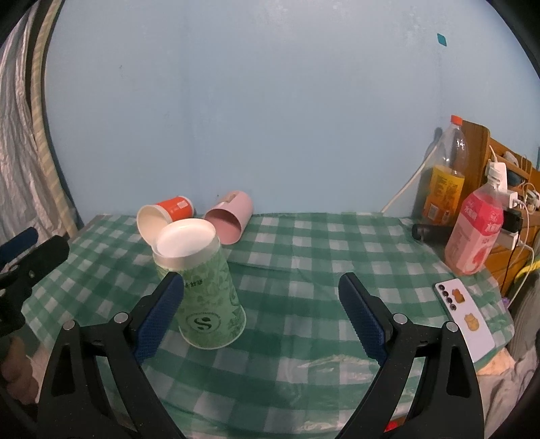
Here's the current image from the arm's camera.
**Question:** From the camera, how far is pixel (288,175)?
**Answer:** I'd estimate 41.8cm.

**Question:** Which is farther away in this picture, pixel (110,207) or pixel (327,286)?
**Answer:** Pixel (110,207) is the farther one.

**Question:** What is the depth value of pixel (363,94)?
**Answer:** Roughly 31.5cm from the viewpoint.

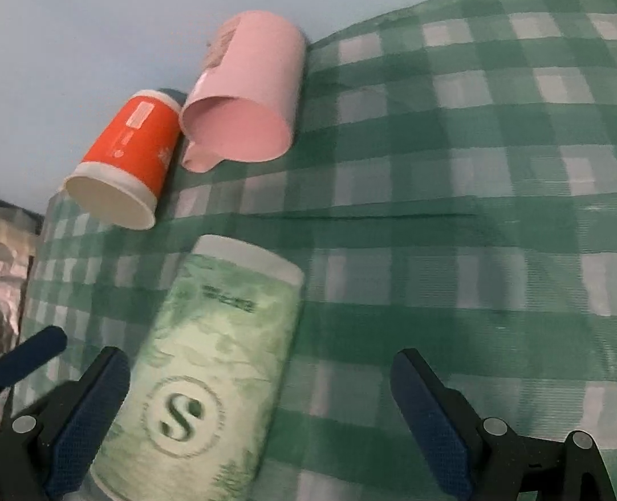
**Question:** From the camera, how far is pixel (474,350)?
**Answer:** I'd estimate 14.5cm.

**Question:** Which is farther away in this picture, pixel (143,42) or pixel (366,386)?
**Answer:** Pixel (143,42) is the farther one.

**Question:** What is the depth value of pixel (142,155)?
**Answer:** Roughly 25.0cm from the viewpoint.

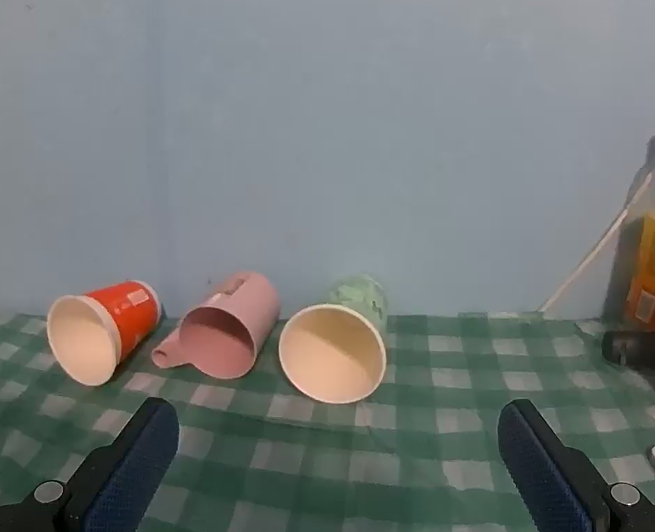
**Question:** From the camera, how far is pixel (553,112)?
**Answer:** I'd estimate 37.8cm.

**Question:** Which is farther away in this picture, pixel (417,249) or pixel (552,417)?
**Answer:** Pixel (417,249) is the farther one.

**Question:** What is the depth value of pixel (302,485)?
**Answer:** Roughly 26.1cm from the viewpoint.

